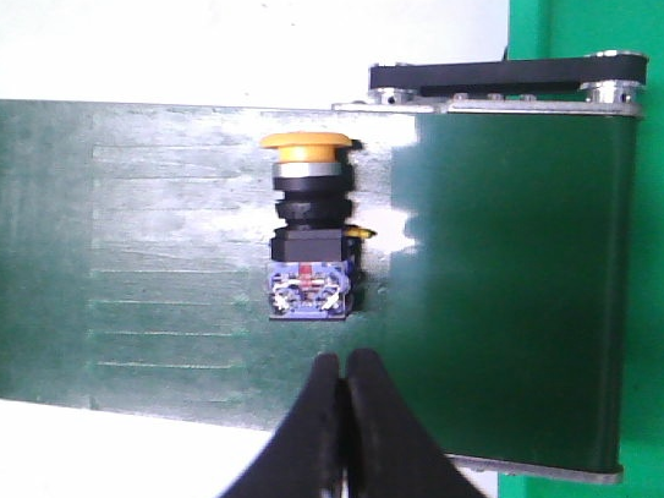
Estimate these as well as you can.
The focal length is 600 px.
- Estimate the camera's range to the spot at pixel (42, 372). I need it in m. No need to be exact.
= 0.29
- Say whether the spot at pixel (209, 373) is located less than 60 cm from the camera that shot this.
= Yes
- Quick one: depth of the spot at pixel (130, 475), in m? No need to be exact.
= 0.37
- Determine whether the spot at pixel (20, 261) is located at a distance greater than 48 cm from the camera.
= No
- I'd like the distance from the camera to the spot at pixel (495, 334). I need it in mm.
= 256
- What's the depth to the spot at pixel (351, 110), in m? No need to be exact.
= 0.26
